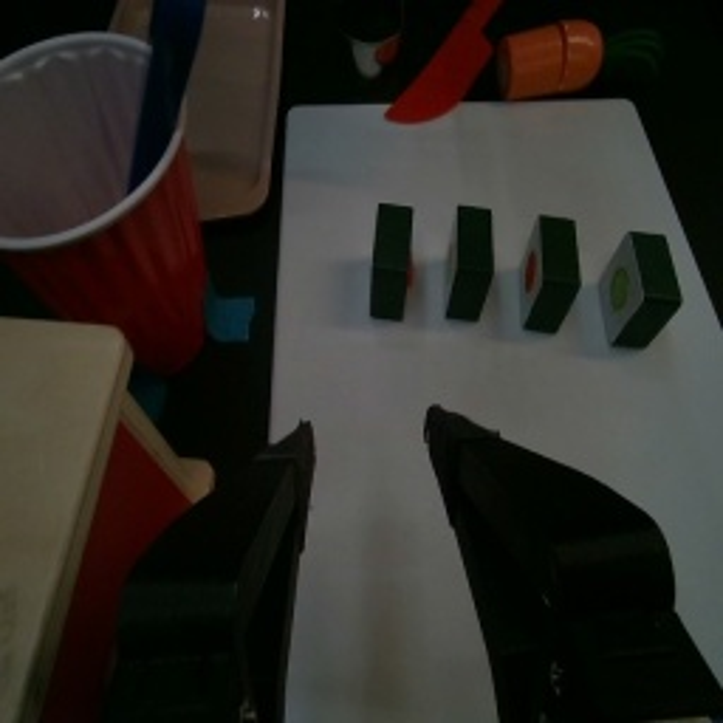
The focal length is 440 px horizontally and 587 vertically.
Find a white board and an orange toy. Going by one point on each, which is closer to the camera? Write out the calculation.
White board: at (563, 399), depth ≈ 24.9 cm
Orange toy: at (552, 49), depth ≈ 32.8 cm
Compare the depths: 24.9 < 32.8
Answer: white board
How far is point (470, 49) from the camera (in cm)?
36.7
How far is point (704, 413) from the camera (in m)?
0.246
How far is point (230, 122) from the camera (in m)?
0.335
